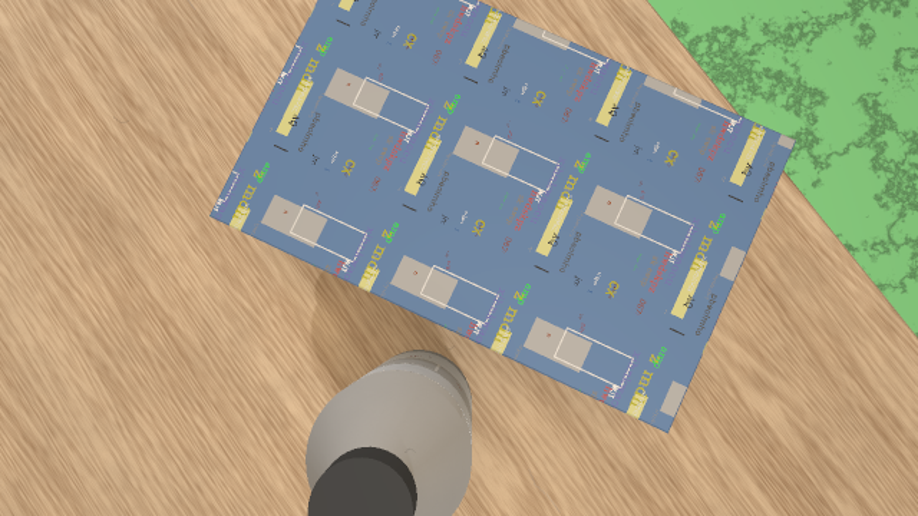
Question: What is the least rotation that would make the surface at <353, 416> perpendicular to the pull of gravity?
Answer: 64 degrees

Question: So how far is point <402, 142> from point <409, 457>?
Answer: 15.6 cm

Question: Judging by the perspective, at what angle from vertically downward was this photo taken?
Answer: 5 degrees

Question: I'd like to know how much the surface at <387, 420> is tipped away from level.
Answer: 64 degrees

